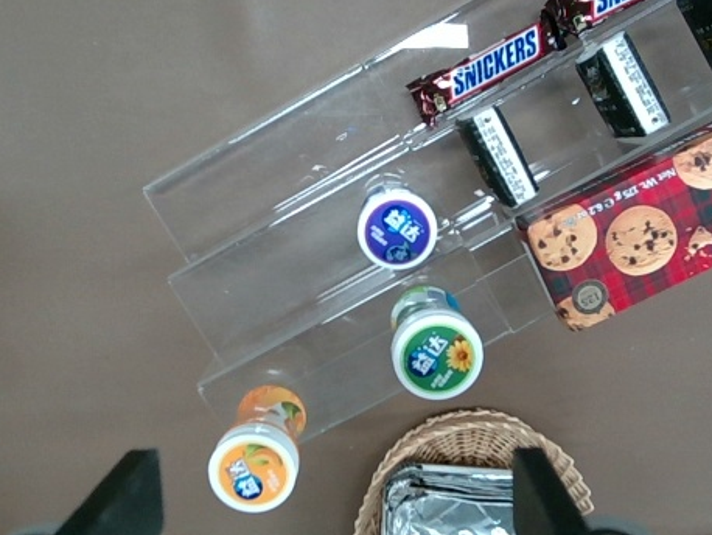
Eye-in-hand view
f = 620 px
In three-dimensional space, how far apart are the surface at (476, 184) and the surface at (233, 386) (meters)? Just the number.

0.279

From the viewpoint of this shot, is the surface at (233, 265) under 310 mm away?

no

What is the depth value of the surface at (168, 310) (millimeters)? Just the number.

606

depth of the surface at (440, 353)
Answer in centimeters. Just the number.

36.2

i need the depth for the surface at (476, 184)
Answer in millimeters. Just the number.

568

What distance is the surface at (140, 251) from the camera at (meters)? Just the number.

0.594

